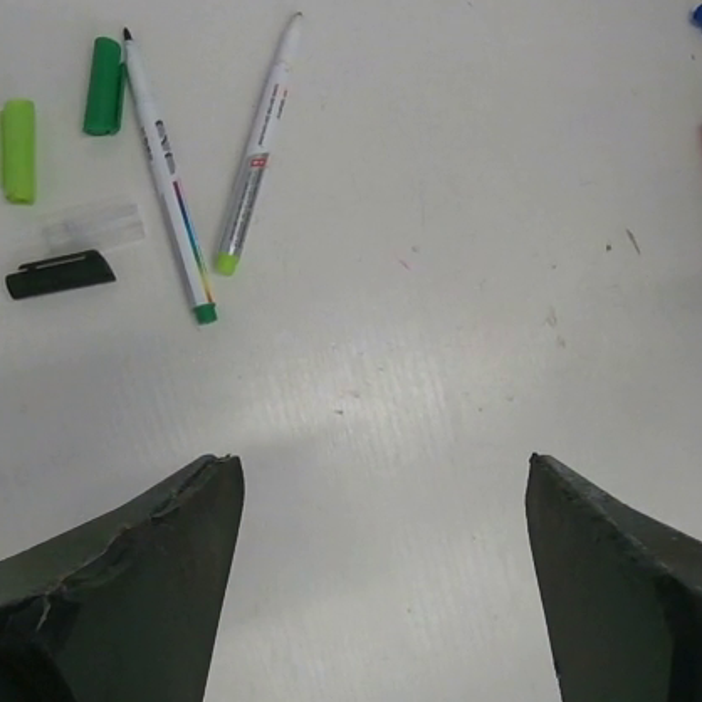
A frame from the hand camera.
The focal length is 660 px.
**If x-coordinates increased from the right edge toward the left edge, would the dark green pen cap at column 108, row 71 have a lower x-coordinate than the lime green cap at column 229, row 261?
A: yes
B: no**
B

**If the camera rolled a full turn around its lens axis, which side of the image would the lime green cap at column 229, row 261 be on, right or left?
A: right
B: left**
B

